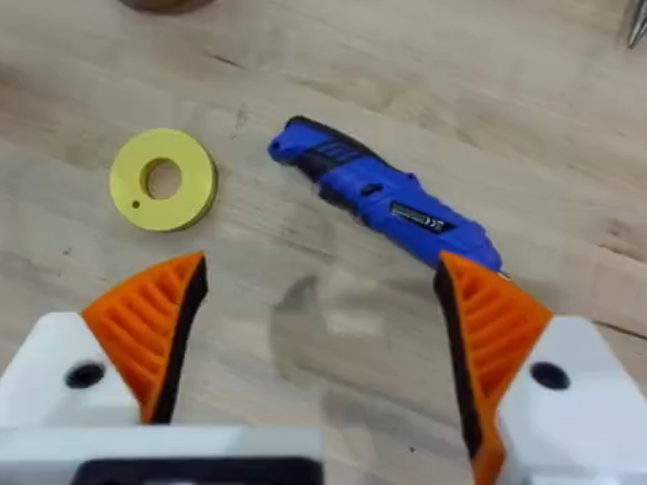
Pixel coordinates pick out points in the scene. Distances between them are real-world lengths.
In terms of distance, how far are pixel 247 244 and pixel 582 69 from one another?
0.335 m

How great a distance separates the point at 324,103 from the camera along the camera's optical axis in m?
0.439

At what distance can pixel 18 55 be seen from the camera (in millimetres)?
446

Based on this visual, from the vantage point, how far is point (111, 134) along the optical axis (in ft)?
1.434

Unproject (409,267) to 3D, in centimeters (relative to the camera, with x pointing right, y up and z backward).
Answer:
(7.2, -2.1, -42.3)

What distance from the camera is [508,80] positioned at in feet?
1.452

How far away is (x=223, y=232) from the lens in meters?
0.426

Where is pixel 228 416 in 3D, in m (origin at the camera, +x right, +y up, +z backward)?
(-0.080, -0.146, -0.412)

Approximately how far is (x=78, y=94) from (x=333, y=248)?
273 mm

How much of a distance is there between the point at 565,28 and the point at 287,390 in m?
0.402

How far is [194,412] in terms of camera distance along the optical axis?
0.412 metres

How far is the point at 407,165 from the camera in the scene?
0.433 meters

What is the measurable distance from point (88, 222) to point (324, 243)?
21.0cm

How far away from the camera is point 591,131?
0.438m

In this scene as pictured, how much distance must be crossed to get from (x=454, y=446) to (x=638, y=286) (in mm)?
203

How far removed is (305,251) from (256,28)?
0.210m

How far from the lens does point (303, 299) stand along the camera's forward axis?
1.380 ft

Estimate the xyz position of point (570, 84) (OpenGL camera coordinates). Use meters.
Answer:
(0.218, 0.140, -0.443)
